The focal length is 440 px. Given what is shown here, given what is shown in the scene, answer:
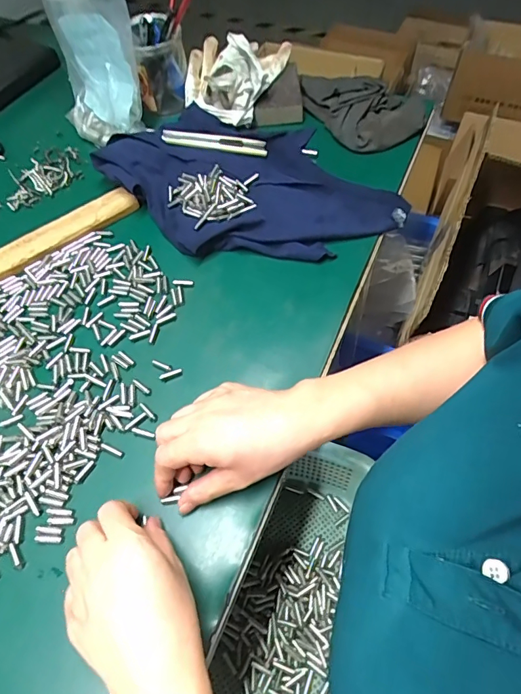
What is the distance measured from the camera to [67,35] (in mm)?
560

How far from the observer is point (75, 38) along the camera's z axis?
559 millimetres

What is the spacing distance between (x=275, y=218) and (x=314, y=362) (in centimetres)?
16.9

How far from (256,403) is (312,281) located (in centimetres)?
17.5

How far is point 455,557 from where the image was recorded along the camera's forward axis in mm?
208

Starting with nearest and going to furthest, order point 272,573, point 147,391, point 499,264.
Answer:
point 147,391, point 272,573, point 499,264

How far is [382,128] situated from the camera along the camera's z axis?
0.558m

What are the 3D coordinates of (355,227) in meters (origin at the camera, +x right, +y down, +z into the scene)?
(0.106, -0.132, 0.492)

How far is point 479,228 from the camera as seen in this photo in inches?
29.07

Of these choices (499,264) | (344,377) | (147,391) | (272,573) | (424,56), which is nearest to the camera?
(344,377)

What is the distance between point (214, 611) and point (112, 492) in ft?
0.407

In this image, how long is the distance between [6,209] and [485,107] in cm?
122.7

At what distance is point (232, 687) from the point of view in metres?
0.411

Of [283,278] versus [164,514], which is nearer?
[164,514]

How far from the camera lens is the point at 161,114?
0.613 m

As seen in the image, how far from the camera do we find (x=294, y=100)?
587 mm

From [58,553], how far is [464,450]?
30.8 cm

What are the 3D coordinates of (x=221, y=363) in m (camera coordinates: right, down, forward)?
(-0.037, 0.015, 0.425)

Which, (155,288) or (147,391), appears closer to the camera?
(147,391)

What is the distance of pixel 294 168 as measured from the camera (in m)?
0.536

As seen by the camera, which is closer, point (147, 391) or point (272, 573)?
point (147, 391)

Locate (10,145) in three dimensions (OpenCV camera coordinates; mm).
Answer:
(-337, -271, 599)

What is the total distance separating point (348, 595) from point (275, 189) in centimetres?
42.0
